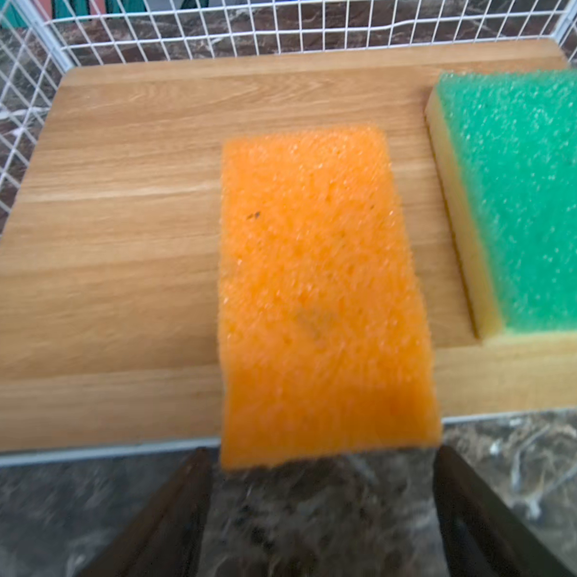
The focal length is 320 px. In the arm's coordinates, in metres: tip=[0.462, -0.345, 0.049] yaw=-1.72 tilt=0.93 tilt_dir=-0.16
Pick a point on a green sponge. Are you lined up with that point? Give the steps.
Green sponge: at (567, 200)
Spot straight below the gripper: (316, 466)
Error right in the picture ≈ 0.096 m
Error up in the picture ≈ 0.082 m
Picture right, in the arm's axes = (cos(yaw), sin(yaw)) = (cos(-1.72), sin(-1.72)) = (-0.149, -0.989)
Picture up, in the arm's axes = (-sin(yaw), cos(yaw)) = (0.989, -0.149)
Move = error right × picture right + error up × picture up = 0.096 × (-0.149, -0.989) + 0.082 × (0.989, -0.149) = (0.067, -0.107) m
Goal = tip + move = (0.462, -0.345) + (0.067, -0.107) = (0.529, -0.452) m
Length of the move = √(0.067² + (-0.107)²) = 0.126 m
Lined up (within 0.02 m)? 0.126 ≥ 0.02, so no
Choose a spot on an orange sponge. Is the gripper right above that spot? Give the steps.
Orange sponge: at (324, 299)
Spot straight below the gripper: (316, 466)
Error right in the picture ≈ 0.003 m
Error up in the picture ≈ 0.047 m
Picture right, in the arm's axes = (cos(yaw), sin(yaw)) = (cos(-1.72), sin(-1.72)) = (-0.149, -0.989)
Picture up, in the arm's axes = (-sin(yaw), cos(yaw)) = (0.989, -0.149)
Move = error right × picture right + error up × picture up = 0.003 × (-0.149, -0.989) + 0.047 × (0.989, -0.149) = (0.046, -0.010) m
Goal = tip + move = (0.462, -0.345) + (0.046, -0.010) = (0.508, -0.355) m
Length of the move = √(0.046² + (-0.010)²) = 0.047 m
Lined up (within 0.02 m)? 0.047 ≥ 0.02, so no
